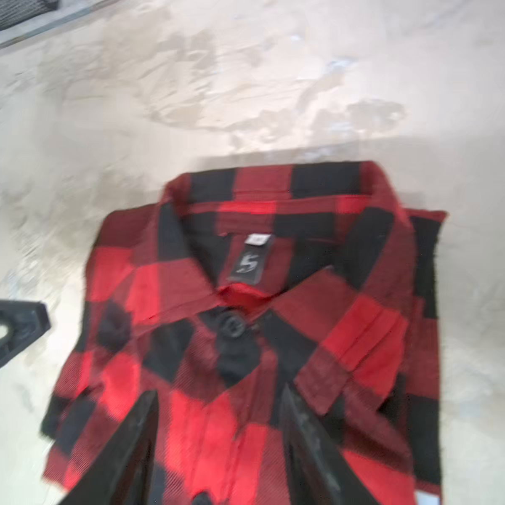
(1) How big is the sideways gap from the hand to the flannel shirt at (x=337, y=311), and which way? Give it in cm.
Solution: right: 6.3 centimetres
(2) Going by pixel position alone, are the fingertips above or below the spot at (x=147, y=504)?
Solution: above
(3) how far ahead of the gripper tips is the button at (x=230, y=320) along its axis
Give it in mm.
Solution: 66 millimetres
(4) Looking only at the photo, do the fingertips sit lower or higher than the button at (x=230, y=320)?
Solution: lower
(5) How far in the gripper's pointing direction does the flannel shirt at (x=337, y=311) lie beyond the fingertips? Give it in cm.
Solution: 5.5 centimetres
